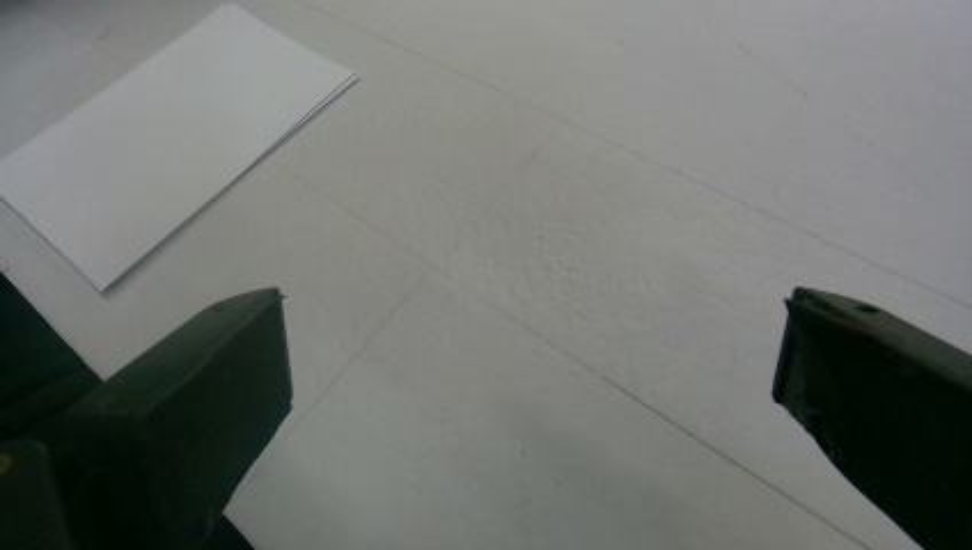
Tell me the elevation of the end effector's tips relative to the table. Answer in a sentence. I'd estimate 6.6 cm.
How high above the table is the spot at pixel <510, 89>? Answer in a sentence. It's 0.0 cm up.
